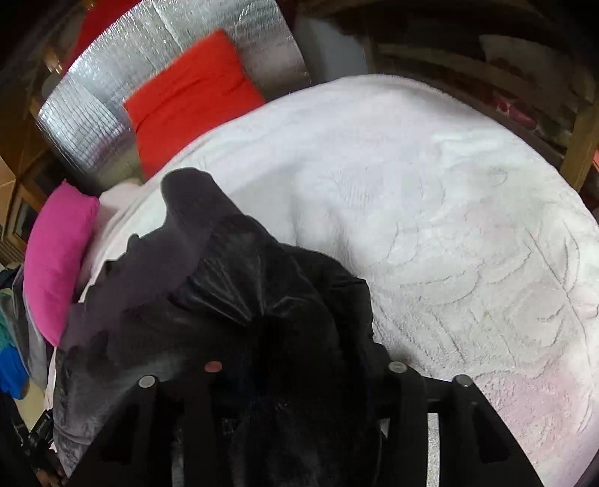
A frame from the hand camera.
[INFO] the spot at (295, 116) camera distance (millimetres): 310
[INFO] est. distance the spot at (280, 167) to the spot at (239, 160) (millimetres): 90
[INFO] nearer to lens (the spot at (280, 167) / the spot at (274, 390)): spot at (274, 390)
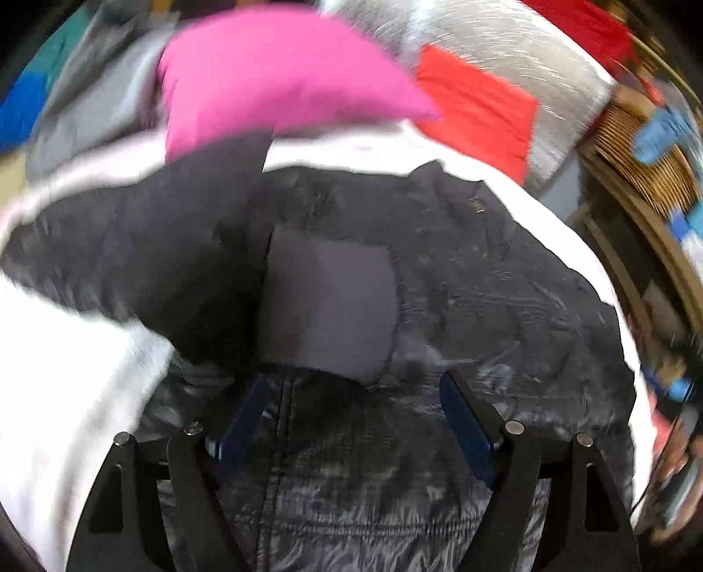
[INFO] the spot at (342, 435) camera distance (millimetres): 127
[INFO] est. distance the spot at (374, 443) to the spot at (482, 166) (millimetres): 578
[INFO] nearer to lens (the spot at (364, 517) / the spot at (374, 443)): spot at (364, 517)
